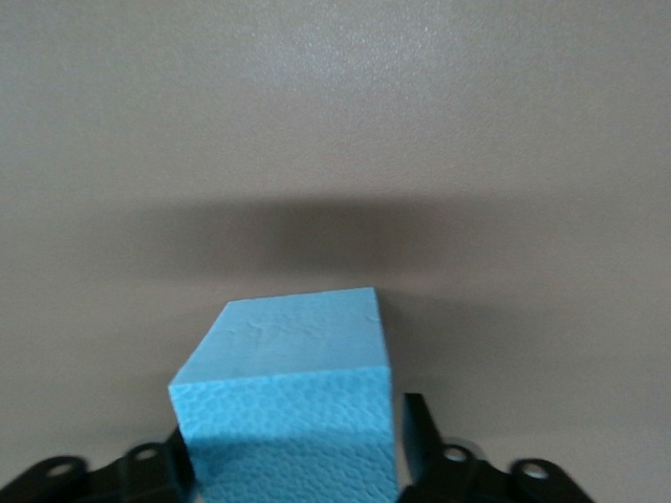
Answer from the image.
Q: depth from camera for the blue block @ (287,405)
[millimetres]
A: 107 mm.
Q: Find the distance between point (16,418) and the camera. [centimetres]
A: 17.6 cm.
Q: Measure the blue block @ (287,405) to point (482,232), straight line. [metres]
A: 0.092 m.
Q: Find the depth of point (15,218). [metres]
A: 0.148 m.
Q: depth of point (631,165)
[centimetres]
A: 14.1 cm.
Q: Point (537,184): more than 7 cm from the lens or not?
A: Yes.
